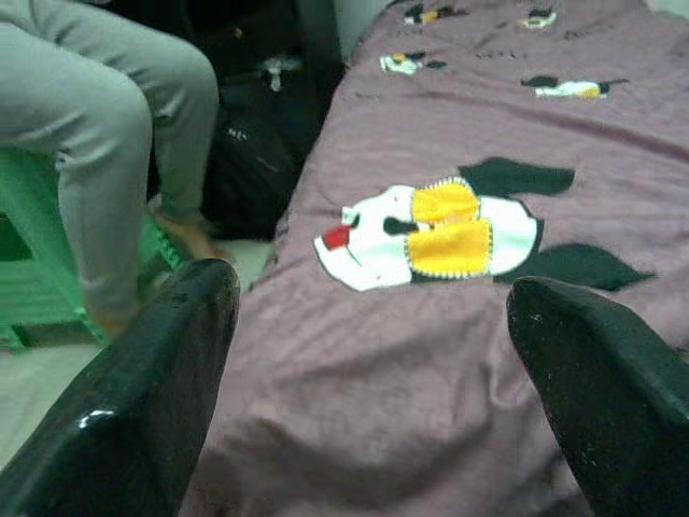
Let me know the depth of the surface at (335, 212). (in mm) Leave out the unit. 438
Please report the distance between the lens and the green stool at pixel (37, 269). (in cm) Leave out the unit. 85.2
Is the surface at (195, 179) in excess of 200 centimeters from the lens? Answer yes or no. No
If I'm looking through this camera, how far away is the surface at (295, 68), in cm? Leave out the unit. 112.7
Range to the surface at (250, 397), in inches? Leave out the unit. 9.6
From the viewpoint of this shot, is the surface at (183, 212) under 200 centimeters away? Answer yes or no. Yes
